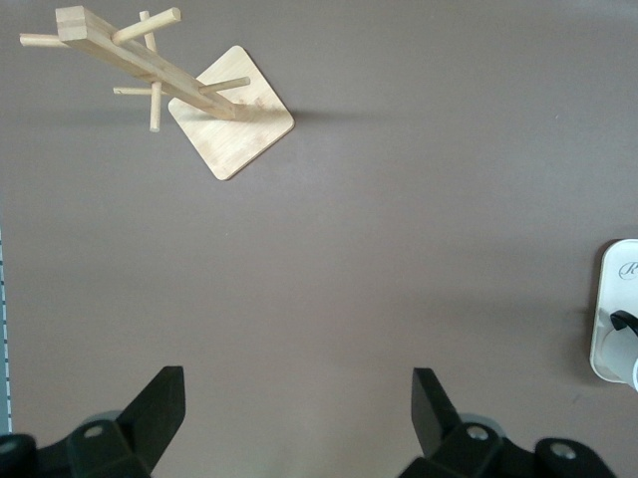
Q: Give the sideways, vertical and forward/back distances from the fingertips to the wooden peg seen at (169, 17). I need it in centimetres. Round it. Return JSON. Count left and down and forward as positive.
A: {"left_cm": 11, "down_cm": -22, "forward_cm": 15}
